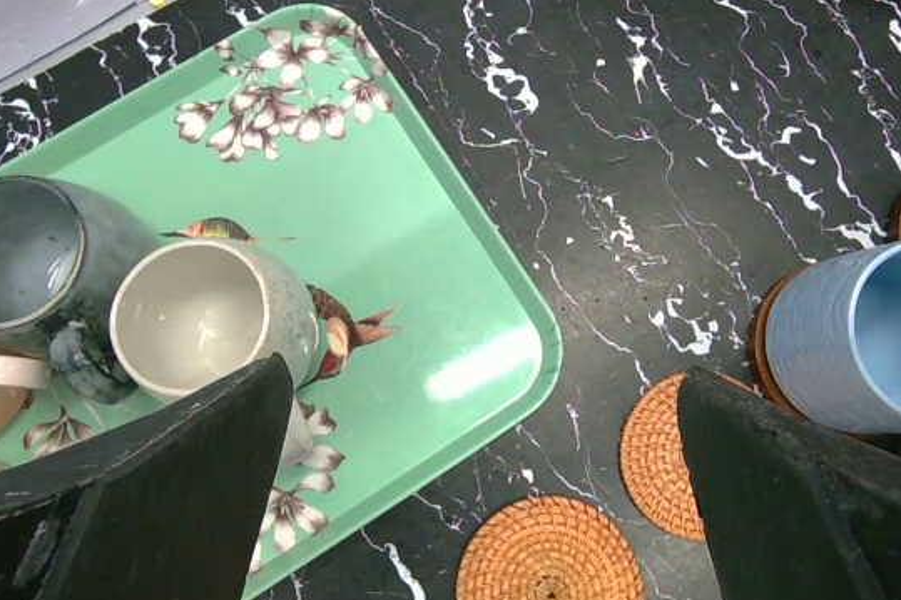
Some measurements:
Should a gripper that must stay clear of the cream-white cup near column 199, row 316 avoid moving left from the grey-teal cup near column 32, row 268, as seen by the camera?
no
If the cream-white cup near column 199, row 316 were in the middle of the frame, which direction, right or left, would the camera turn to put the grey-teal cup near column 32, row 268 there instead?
left
